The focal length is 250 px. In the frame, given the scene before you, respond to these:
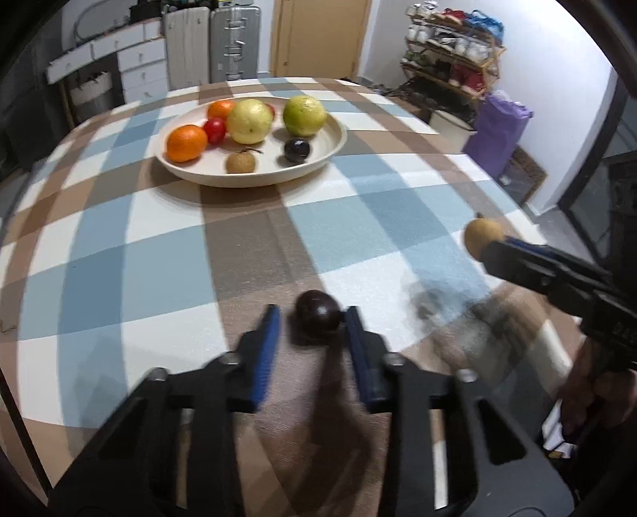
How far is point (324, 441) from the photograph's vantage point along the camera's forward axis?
9.3cm

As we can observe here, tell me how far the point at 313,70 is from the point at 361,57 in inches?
22.02

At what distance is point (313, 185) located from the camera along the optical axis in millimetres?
210

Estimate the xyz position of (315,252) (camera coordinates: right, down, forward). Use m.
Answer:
(0.003, 0.002, 0.165)

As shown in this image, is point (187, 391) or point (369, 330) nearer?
point (187, 391)

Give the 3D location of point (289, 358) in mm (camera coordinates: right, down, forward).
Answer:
(-12, 57, 119)

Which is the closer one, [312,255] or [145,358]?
[145,358]

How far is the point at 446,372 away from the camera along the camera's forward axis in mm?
120

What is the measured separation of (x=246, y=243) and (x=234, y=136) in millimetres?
123

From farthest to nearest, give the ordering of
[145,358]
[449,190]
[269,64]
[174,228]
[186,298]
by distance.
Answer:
1. [269,64]
2. [449,190]
3. [174,228]
4. [186,298]
5. [145,358]

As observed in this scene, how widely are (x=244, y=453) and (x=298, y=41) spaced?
2563mm

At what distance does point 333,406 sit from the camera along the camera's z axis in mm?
105

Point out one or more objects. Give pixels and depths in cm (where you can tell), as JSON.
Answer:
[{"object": "cream oval plate", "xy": [255, 181], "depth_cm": 17.3}, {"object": "shoe rack", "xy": [454, 60]}, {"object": "dark plum", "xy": [319, 316], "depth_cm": 11.5}]

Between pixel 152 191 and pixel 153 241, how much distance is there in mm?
64

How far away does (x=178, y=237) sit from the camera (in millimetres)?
157

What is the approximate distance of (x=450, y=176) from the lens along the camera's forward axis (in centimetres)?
26.5

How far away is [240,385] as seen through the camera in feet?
0.222

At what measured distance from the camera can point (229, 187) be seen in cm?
17.6
